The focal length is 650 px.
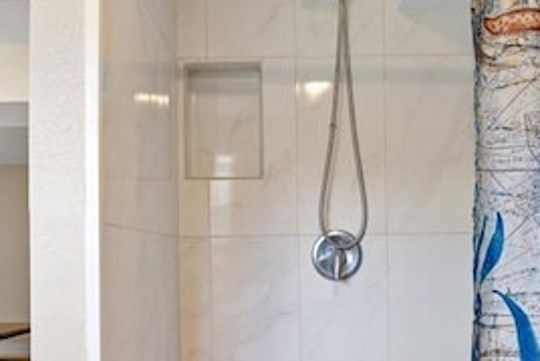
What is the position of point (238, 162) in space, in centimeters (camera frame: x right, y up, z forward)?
(-10, 6, 222)

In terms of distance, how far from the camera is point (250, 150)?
2222 millimetres

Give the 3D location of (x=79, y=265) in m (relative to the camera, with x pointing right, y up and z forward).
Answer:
(-0.36, -0.16, 1.22)

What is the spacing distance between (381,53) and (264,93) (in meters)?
0.41

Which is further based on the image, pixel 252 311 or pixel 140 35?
pixel 252 311

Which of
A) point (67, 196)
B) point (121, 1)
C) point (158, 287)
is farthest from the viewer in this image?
point (158, 287)

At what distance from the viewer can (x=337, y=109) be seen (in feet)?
7.13

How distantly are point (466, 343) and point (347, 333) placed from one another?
396mm

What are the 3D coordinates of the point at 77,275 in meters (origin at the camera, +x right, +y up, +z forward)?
(-0.36, -0.18, 1.22)

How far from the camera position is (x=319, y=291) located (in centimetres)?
211

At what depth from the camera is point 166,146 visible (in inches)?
76.8

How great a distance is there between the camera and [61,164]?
4.04 feet

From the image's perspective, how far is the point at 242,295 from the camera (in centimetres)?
213

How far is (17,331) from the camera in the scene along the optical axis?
626 cm

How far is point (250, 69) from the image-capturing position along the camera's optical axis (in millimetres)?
2254

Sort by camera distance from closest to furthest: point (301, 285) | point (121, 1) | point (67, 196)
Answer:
point (67, 196) < point (121, 1) < point (301, 285)

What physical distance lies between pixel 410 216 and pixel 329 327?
1.49 ft

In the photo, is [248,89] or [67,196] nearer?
[67,196]

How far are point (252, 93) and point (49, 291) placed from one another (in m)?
1.22

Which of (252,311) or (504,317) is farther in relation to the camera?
(252,311)

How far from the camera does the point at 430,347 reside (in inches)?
81.8

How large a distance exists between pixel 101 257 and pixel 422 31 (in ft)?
4.68

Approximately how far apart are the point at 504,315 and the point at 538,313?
7 cm
